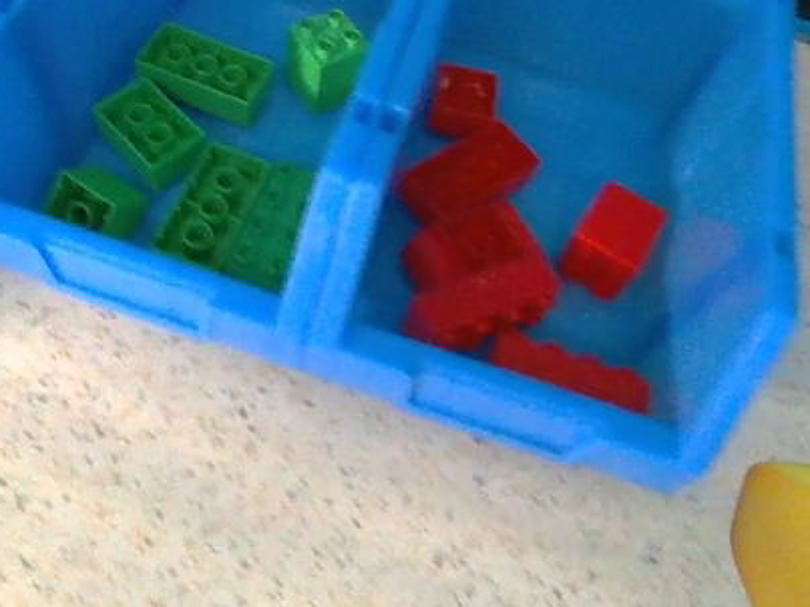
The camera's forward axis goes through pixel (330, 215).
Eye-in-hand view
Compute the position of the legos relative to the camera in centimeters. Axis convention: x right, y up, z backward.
[-6.3, 3.7, -37.4]

